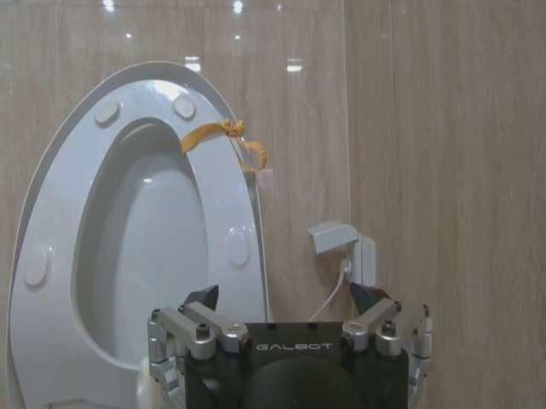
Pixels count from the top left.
- camera depth of the spot at pixel x=496, y=187: 12.6 inches
- distance from camera to the spot at pixel x=200, y=20: 29.7 inches
- lens-to-spot at pixel x=169, y=228 distance: 19.4 inches
